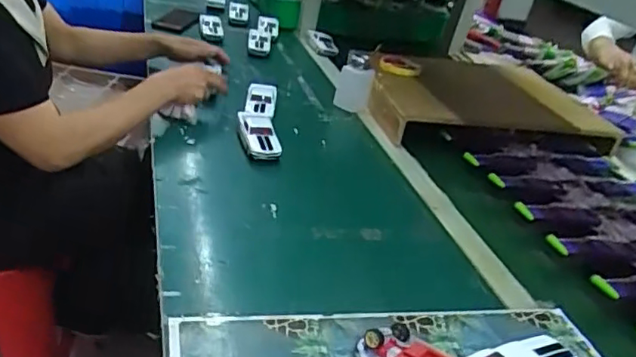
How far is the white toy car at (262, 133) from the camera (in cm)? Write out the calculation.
Edge pixels: (248, 112), (267, 160)
Actual size ≈ 8.4 cm
Size in pixels = √((267 − 248)² + (160 − 112)²) = 52 px
Focal length ≈ 550 px
Distance = focal length × actual size ÷ size in pixels = 550 × 8.4 ÷ 52 = 88.8 cm
